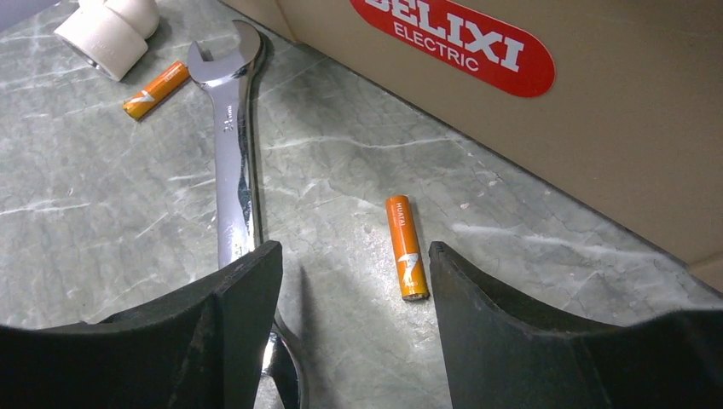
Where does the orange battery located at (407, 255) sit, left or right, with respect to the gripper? right
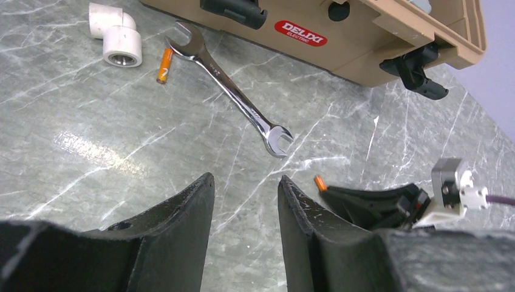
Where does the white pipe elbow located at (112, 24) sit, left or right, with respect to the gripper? left
